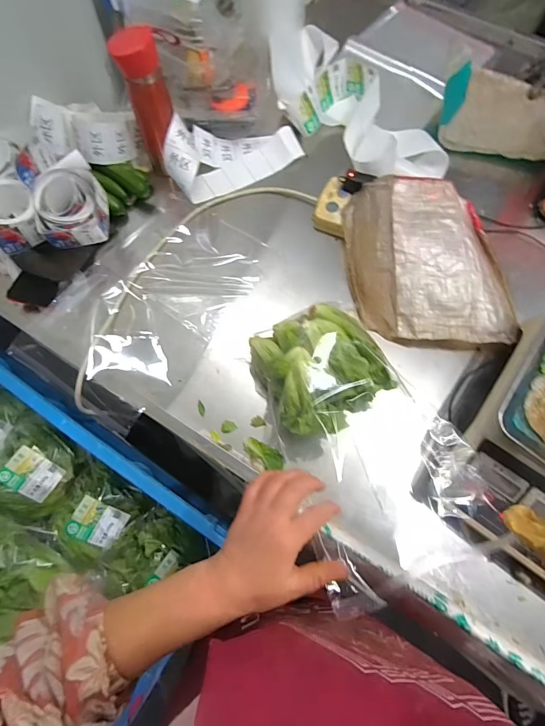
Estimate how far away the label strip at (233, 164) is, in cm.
68.6
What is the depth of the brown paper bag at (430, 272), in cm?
60.6
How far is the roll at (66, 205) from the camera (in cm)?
61.3
